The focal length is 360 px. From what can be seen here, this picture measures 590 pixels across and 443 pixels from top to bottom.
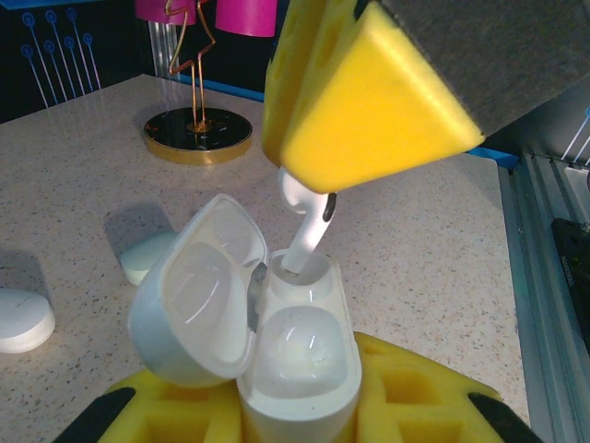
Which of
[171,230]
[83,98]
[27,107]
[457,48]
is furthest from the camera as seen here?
[83,98]

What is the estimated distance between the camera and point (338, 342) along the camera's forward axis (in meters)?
0.064

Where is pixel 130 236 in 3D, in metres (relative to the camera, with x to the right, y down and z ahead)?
(-0.166, 0.016, 0.362)

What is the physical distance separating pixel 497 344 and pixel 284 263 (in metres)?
0.289

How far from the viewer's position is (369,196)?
46.0 cm

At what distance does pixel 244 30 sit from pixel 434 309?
411 mm

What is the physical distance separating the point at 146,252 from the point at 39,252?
0.372ft

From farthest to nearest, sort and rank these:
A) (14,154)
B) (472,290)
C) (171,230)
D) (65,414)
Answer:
(14,154)
(171,230)
(472,290)
(65,414)

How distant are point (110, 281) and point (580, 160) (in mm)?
711

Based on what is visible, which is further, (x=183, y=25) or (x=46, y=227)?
(x=183, y=25)

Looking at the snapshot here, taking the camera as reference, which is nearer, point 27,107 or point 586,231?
point 586,231

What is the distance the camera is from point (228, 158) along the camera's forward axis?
19.47 inches

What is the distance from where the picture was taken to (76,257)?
33.3 cm

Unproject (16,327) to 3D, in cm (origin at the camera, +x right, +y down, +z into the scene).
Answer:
(-19.2, 7.3, 24.5)

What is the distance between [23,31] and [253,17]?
1.125 feet

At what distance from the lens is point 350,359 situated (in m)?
0.060

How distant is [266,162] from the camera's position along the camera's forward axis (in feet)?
1.649

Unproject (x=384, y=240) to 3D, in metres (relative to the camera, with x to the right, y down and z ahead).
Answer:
(0.098, 0.021, 0.393)

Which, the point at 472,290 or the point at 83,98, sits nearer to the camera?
the point at 472,290

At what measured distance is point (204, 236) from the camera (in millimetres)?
72

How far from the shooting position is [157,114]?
0.597 m

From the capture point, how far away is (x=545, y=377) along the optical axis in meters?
0.287

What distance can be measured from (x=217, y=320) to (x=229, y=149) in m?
0.453
